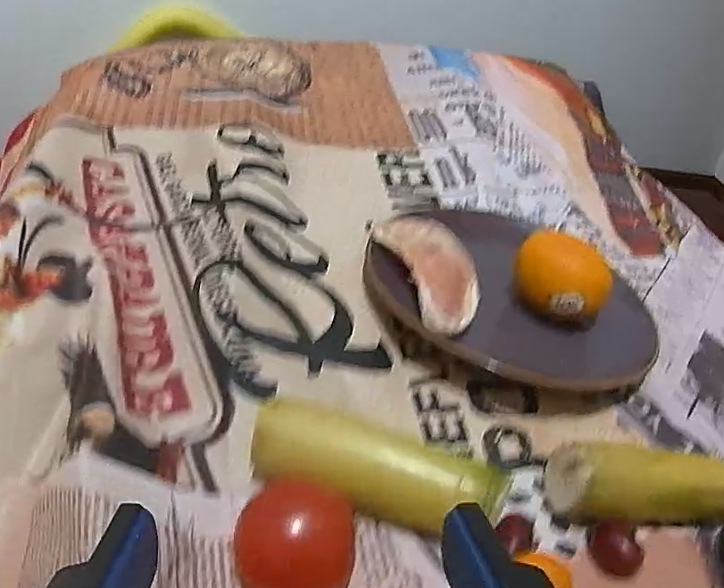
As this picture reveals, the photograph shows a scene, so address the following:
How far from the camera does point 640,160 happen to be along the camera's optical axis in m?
1.838

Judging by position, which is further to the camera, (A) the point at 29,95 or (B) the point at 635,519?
(A) the point at 29,95

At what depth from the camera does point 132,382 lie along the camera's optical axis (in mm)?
248

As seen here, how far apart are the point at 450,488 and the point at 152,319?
0.188 m

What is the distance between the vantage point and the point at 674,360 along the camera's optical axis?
324 millimetres

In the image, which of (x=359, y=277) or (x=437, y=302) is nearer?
(x=437, y=302)

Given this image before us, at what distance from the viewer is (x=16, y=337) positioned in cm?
23.7

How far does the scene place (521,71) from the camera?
61.4 centimetres

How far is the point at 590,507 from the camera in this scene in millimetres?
209

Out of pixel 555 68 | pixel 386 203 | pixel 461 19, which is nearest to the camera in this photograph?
pixel 386 203

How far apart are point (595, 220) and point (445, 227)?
0.156m

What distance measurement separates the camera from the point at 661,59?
155.5 centimetres

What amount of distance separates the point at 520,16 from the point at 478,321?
1370mm

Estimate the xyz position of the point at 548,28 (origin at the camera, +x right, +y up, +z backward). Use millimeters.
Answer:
(551, 780, -1403)

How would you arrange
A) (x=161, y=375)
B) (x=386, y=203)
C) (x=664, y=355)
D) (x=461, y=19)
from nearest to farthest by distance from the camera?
1. (x=161, y=375)
2. (x=664, y=355)
3. (x=386, y=203)
4. (x=461, y=19)

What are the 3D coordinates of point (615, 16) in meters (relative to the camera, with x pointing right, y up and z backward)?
(0.792, 0.876, -1.412)

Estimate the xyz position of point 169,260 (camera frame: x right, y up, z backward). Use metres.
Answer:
(-0.123, 0.023, -0.337)

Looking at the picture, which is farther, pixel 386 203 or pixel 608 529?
pixel 386 203

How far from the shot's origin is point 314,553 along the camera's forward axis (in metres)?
0.170

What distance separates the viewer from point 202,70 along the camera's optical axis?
1.626 ft

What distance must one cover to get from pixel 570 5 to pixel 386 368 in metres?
1.525

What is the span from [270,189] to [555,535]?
29.8cm

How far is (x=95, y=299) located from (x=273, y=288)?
10.3cm
